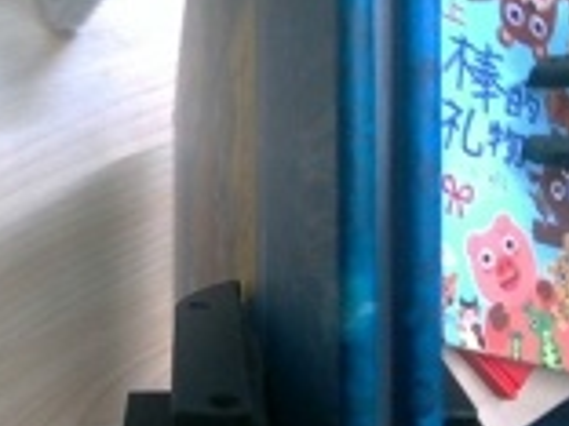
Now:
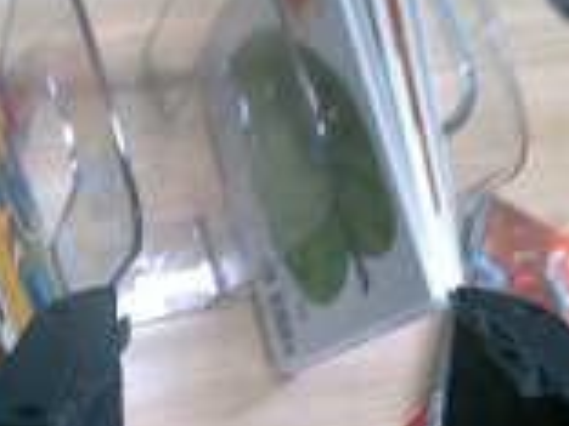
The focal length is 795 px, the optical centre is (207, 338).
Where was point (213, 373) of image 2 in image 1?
out of view
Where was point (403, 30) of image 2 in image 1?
out of view
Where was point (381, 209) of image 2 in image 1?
out of view
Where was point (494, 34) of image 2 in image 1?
out of view
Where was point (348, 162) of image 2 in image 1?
out of view
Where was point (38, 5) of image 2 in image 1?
out of view
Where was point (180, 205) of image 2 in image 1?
out of view
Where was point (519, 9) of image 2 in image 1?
out of view
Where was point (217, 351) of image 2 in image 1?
out of view
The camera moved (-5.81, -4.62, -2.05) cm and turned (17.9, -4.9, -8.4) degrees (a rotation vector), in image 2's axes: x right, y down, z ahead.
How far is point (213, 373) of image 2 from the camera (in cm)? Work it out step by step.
Same point in image 1: out of view, so can't triangulate
Depth by eye ≈ 39.7 cm
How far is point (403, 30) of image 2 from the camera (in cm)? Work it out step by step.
Same point in image 1: out of view, so can't triangulate
Depth by eye ≈ 31.7 cm
